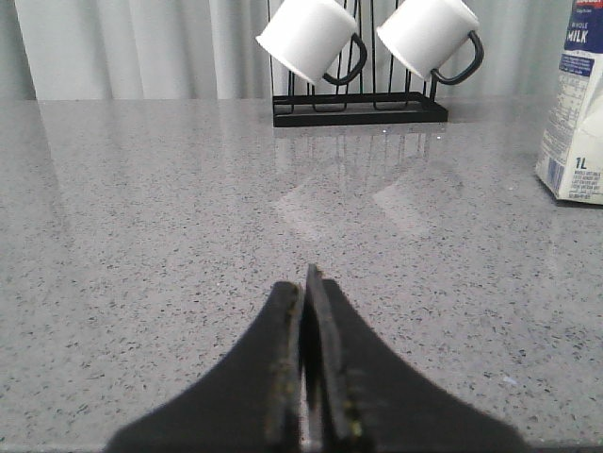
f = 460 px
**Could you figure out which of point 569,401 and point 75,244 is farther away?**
Point 75,244.

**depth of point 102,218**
~35.4 centimeters.

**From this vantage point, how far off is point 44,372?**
~20.9 centimeters.

